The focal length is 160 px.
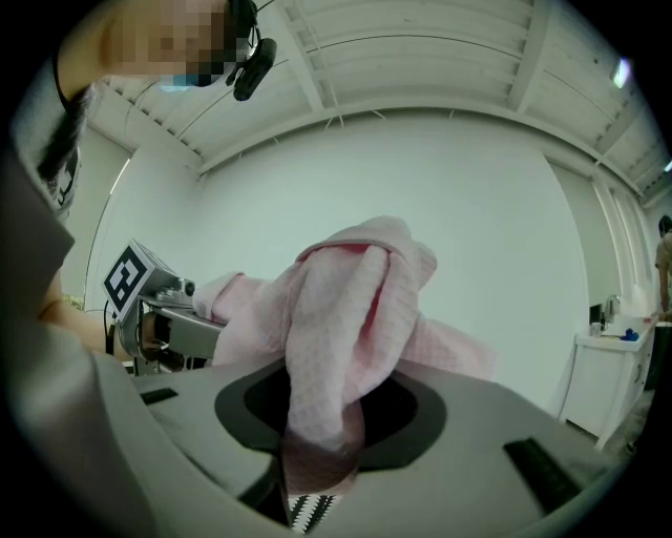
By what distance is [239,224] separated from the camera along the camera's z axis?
1314 millimetres

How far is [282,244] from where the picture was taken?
112.9 centimetres

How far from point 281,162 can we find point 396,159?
1.082 m

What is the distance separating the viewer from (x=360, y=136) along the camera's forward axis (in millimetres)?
1188

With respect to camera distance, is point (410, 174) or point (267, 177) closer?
point (410, 174)

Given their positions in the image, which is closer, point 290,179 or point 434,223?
point 434,223

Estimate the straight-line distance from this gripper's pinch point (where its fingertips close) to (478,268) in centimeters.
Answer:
104.3

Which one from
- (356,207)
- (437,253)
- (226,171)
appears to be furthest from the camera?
(226,171)

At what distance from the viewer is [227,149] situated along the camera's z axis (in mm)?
1490

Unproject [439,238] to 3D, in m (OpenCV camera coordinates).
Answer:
(0.613, -0.178, 0.848)

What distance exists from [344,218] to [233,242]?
102.8 centimetres

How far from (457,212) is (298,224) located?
1093 mm

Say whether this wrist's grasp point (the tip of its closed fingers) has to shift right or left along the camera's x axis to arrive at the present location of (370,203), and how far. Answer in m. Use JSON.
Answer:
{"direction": "right", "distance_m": 0.231}

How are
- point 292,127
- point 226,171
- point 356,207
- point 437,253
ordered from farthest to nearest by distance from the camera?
point 226,171, point 292,127, point 356,207, point 437,253

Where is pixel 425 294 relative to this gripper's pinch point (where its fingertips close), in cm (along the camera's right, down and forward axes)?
(49.0, 9.4, 68.7)

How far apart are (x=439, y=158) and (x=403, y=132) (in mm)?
415

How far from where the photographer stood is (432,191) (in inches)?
36.29

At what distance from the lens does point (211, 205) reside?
5.118 feet

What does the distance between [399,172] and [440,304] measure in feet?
3.053

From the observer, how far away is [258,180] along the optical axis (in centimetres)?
140.2

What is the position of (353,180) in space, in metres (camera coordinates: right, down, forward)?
(0.122, -0.655, 1.097)

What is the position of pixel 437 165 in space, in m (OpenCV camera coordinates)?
(0.751, -0.766, 0.952)

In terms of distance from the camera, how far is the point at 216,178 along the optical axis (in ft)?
5.605

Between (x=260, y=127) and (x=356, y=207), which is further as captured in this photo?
(x=260, y=127)

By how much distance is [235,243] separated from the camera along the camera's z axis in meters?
1.276

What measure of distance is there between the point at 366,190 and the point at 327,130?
3.097 ft

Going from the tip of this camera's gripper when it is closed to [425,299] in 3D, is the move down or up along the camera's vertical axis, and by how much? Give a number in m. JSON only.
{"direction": "down", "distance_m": 0.122}
